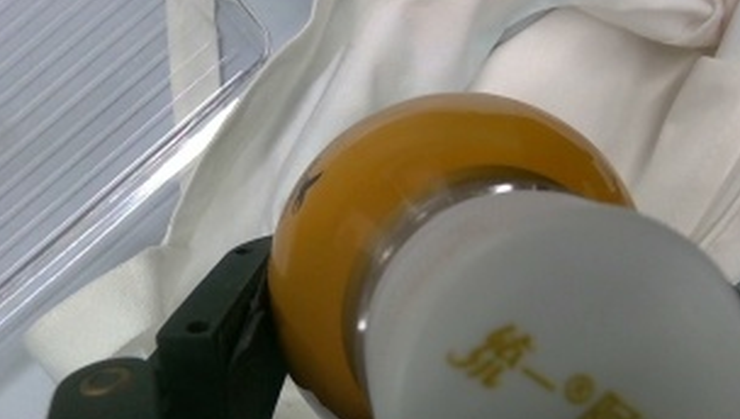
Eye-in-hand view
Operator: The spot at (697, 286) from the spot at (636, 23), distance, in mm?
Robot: I'd say 240 millimeters.
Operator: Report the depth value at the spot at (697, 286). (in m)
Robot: The depth is 0.049 meters.
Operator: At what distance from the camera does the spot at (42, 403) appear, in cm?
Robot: Looks like 27.0 centimeters.
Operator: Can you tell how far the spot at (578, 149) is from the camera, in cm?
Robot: Roughly 8.2 centimeters.
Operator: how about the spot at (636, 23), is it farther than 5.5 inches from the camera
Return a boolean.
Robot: True
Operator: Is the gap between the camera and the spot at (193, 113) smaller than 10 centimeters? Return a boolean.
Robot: False
